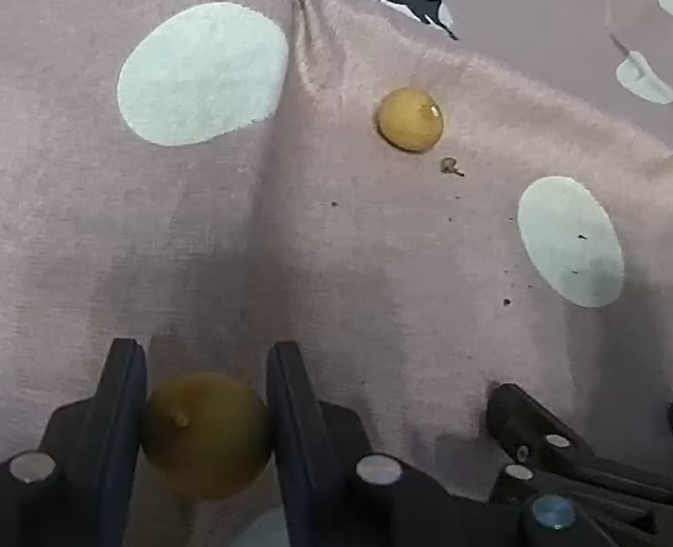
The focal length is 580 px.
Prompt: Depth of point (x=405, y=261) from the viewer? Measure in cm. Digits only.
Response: 21.5

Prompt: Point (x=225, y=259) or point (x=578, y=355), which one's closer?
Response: point (x=225, y=259)

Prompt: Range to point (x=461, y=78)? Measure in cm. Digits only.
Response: 24.8

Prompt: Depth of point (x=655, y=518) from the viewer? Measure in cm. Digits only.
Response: 11.5

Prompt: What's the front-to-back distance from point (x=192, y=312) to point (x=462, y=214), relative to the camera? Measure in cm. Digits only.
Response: 9.3

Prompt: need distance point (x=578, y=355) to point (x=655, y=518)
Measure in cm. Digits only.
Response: 11.3

